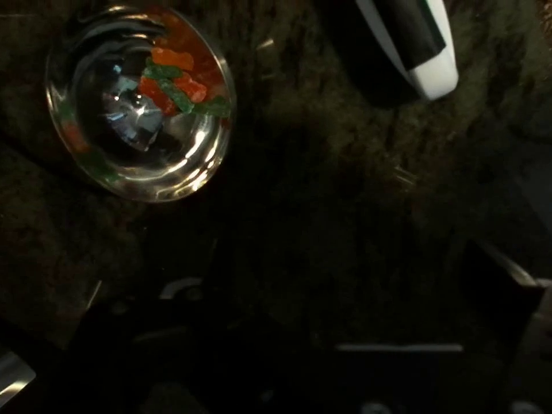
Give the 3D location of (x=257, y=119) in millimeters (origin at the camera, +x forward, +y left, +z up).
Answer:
(300, 13, 62)

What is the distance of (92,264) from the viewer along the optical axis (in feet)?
1.313

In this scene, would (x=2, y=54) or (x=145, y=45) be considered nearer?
(x=145, y=45)

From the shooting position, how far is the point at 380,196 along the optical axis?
30.2 centimetres

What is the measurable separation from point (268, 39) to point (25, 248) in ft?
1.040

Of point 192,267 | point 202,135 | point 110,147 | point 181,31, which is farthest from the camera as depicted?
point 192,267

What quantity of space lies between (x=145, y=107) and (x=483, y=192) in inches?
9.50

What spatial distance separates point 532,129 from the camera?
0.260 m

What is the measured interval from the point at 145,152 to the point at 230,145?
0.067 m

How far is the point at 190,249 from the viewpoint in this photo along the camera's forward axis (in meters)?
0.363

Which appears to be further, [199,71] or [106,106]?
[106,106]

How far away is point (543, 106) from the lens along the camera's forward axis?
253 mm

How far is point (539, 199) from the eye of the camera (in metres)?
0.276

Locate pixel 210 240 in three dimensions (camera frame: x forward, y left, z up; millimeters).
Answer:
(354, 55, -28)

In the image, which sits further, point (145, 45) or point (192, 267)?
point (192, 267)

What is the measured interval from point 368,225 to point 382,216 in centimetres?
1.2

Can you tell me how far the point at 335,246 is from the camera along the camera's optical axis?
0.327 metres

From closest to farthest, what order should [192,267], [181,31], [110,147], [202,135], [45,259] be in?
[181,31] → [202,135] → [110,147] → [192,267] → [45,259]

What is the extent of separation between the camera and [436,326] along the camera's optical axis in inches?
13.18

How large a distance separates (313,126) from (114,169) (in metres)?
0.155

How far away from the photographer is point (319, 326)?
363mm

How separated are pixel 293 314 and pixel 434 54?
24.2cm

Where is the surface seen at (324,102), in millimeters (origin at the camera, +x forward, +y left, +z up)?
(283, -32, 70)
